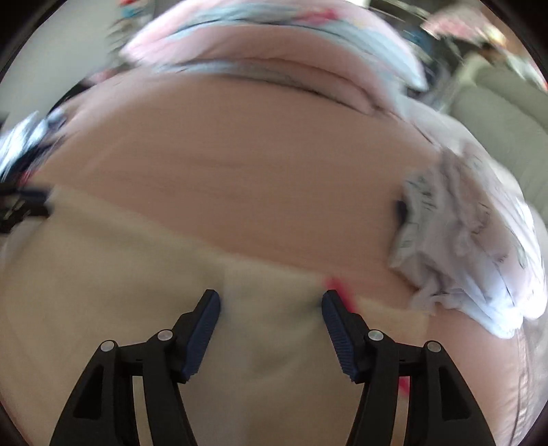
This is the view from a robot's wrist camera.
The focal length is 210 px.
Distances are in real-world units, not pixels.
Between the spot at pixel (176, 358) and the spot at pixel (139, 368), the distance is 0.7 inches.
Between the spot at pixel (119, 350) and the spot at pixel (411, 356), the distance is 4.8 inches.
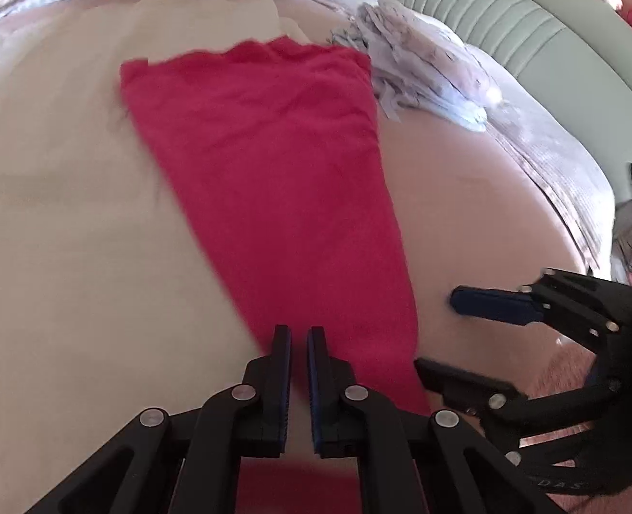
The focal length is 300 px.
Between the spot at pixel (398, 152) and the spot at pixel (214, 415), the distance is 10.5 inches.
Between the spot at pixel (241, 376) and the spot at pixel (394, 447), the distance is 3.1 inches.
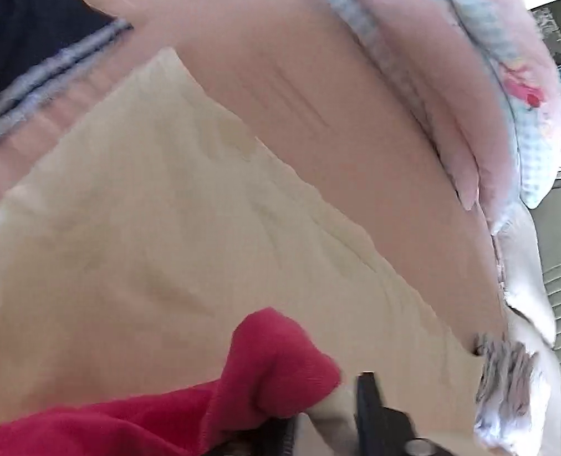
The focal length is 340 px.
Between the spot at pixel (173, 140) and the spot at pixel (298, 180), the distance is 4.9 inches.
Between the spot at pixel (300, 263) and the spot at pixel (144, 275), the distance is 5.2 inches.
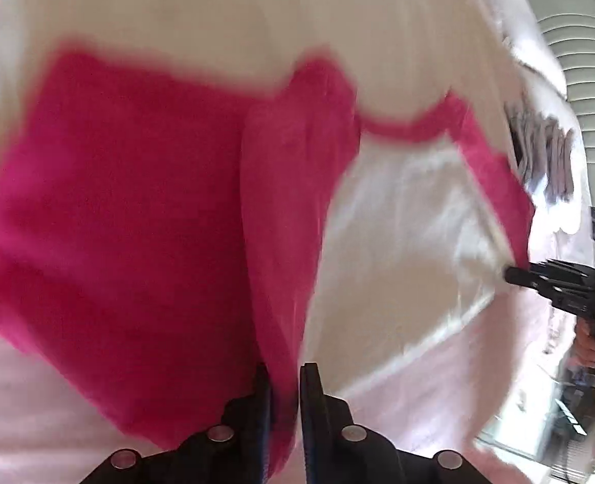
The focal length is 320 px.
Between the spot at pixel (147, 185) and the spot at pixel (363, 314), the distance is 4.9 inches.
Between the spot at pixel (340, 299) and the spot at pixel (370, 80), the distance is 5.3 inches.
